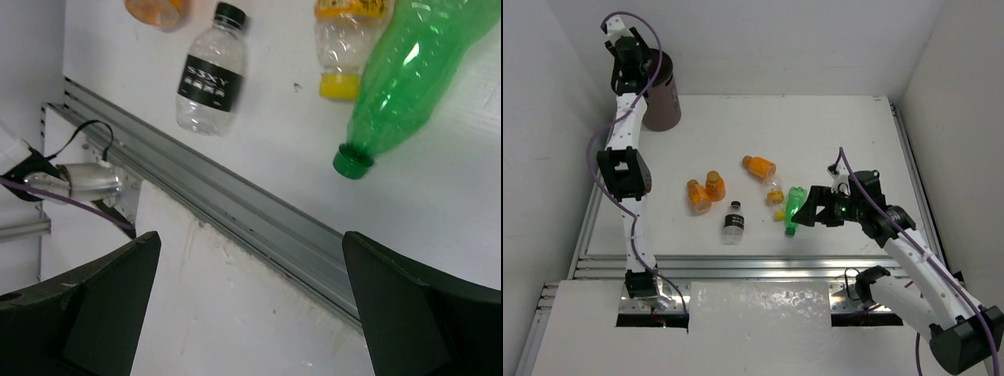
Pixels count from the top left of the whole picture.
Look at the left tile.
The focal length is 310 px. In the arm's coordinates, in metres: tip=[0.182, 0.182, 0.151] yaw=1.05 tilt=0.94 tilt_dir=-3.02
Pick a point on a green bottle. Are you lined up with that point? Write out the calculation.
Green bottle: pixel (407, 78)
Spot straight below the gripper: (369, 196)
Gap right in the picture ≈ 0.040 m
Gap up in the picture ≈ 0.087 m
Picture right, in the arm's axes = (cos(yaw), sin(yaw)) = (cos(1.05), sin(1.05)) = (0.498, 0.867)
Picture up, in the arm's axes = (-sin(yaw), cos(yaw)) = (-0.867, 0.498)
Move = gap right × picture right + gap up × picture up = 0.040 × (0.498, 0.867) + 0.087 × (-0.867, 0.498) = (-0.056, 0.078) m
Goal = tip + move = (0.182, 0.182) + (-0.056, 0.078) = (0.126, 0.260) m
Length of the move = √((-0.056)² + 0.078²) = 0.096 m
Lined up (within 0.02 m)? 0.096 ≥ 0.02, so no
